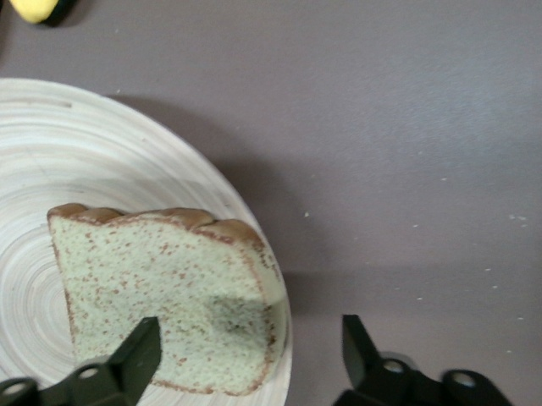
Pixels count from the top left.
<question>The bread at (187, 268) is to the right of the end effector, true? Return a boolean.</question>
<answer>False</answer>
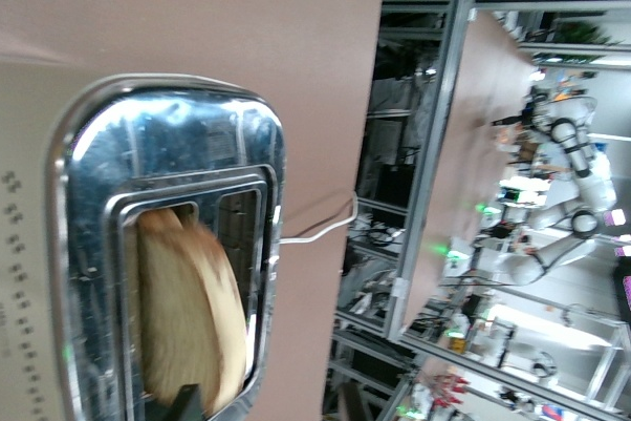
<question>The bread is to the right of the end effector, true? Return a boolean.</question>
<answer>False</answer>
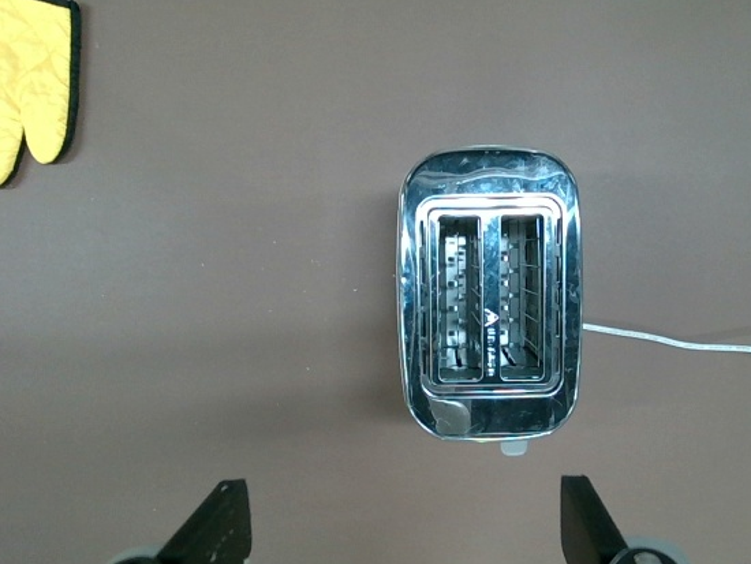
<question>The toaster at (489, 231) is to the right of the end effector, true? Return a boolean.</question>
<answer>True</answer>
